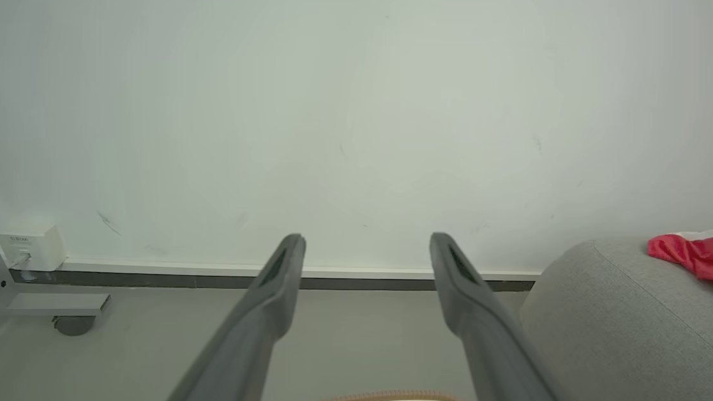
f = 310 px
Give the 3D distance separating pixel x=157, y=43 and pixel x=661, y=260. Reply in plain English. It comes to 34.9 inches.
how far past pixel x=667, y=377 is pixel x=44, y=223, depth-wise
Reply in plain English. 9.8 inches behind.
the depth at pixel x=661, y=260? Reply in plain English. 18.4 inches from the camera.
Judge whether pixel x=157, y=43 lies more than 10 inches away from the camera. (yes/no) yes
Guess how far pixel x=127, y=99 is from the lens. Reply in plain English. Close to 21.4 inches.
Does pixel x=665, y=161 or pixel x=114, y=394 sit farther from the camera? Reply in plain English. Pixel x=665, y=161 is the more distant one.
